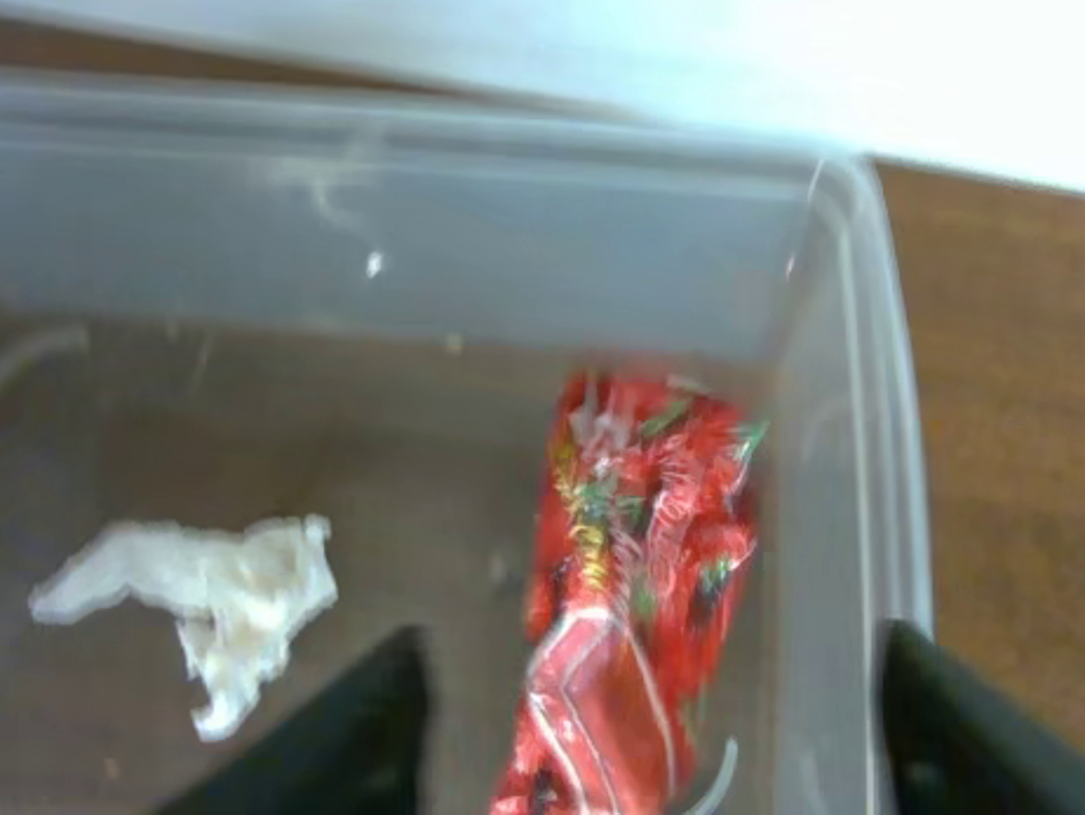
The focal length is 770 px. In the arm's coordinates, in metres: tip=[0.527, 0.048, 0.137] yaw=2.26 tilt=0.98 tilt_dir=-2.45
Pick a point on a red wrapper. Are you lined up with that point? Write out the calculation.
Red wrapper: at (644, 546)
Spot straight below the gripper: (653, 748)
Error right in the image ≈ -0.003 m
Error up in the image ≈ 0.052 m
Image right, in the arm's axes = (cos(yaw), sin(yaw)) = (cos(2.26), sin(2.26)) = (-0.636, 0.772)
Image up, in the arm's axes = (-sin(yaw), cos(yaw)) = (-0.772, -0.636)
Move = error right × image right + error up × image up = -0.003 × (-0.636, 0.772) + 0.052 × (-0.772, -0.636) = (-0.038, -0.035) m
Goal = tip + move = (0.527, 0.048) + (-0.038, -0.035) = (0.489, 0.013) m
Length of the move = √((-0.038)² + (-0.035)²) = 0.052 m
Lined up (within 0.02 m)? 0.052 ≥ 0.02, so no
